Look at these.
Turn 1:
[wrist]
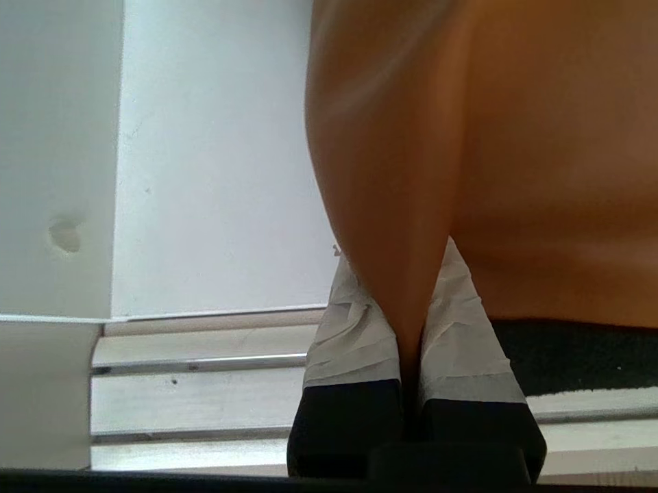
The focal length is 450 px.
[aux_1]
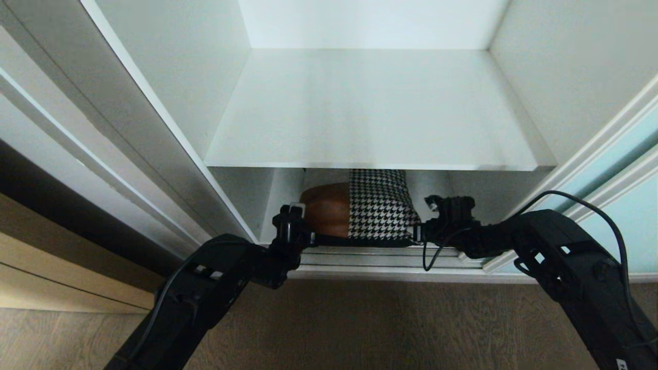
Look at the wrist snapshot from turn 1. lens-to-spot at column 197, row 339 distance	26 cm
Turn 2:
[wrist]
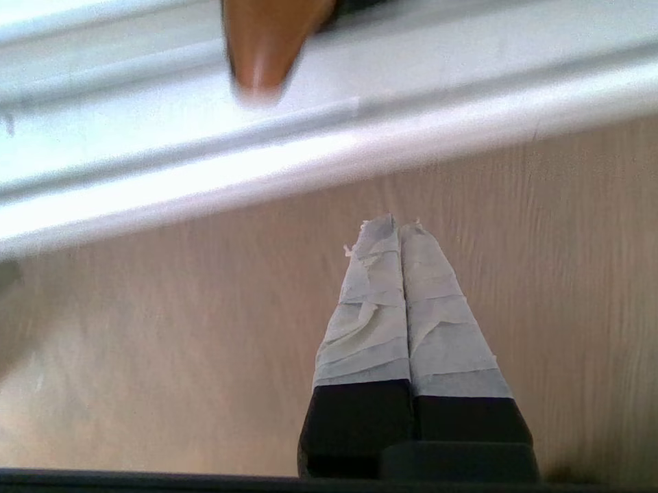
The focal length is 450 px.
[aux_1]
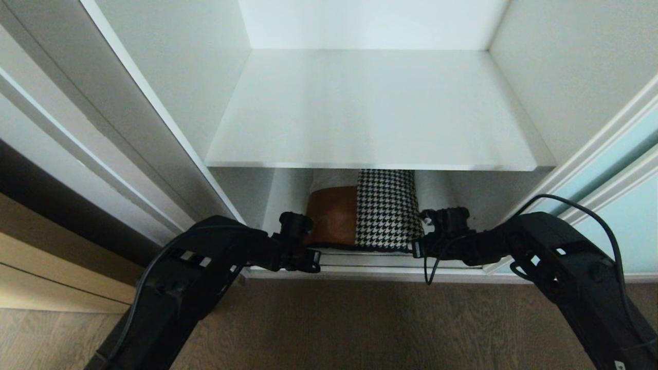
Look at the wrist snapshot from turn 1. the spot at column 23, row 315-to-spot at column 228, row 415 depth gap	5 cm
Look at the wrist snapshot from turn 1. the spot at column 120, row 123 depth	27 cm
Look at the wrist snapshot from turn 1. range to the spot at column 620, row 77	16 cm
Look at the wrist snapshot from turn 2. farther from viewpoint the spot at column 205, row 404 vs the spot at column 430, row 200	The spot at column 205, row 404
